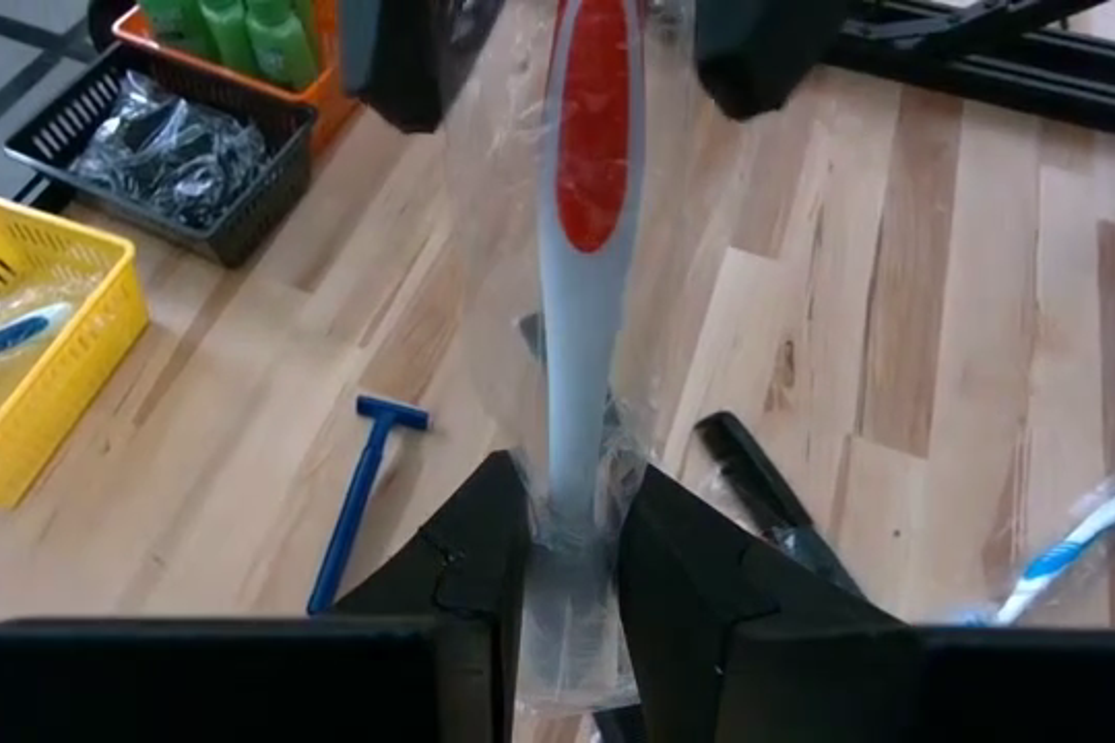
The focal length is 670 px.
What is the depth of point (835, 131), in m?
0.474
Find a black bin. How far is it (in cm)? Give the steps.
Pixel: (52, 137)
Edges: (61, 95), (299, 200)
Size in pixels = √((299 − 61)² + (200 − 95)²) = 260 px
Actual size ≈ 15.6 cm
Distance from the camera = focal length × actual size / size in pixels = 670 × 15.6 / 260 = 40.2 cm
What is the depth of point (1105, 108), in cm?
46.5
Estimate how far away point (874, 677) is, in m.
0.039
